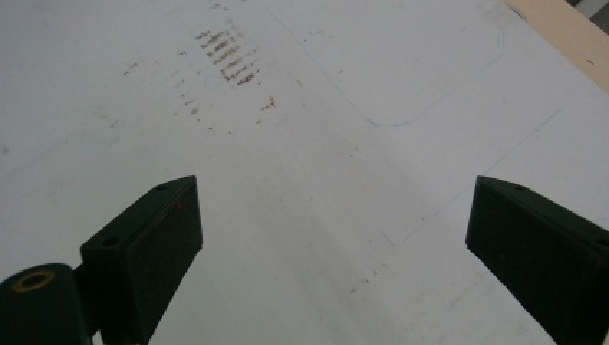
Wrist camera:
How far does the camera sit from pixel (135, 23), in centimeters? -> Maybe 30.1 centimetres.
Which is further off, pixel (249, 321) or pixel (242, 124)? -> The more distant is pixel (242, 124).
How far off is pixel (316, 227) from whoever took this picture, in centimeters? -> 24.2 centimetres or so.
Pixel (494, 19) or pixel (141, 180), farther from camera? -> I'd go with pixel (494, 19).
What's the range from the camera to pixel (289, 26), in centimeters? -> Approximately 30.5 centimetres.
